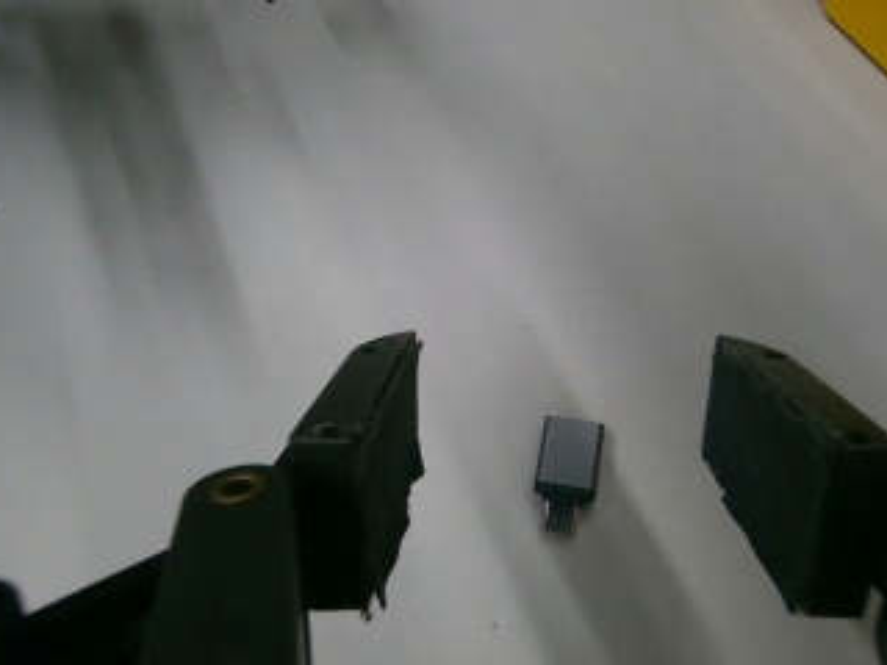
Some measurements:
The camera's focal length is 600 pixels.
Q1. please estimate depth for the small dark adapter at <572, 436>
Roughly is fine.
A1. Roughly 14 centimeters.

